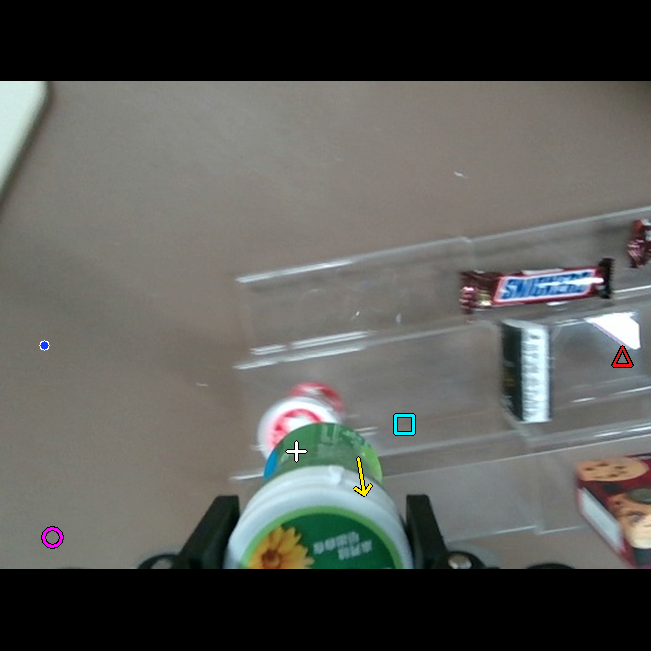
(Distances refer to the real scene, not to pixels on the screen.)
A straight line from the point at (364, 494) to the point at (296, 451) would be 2.1 inches long.
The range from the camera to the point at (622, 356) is 18.4 inches.
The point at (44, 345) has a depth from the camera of 21.4 inches.
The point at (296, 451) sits 7.3 inches from the camera.
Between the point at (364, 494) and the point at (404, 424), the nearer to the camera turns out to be the point at (364, 494).
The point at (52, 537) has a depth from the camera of 21.9 inches.
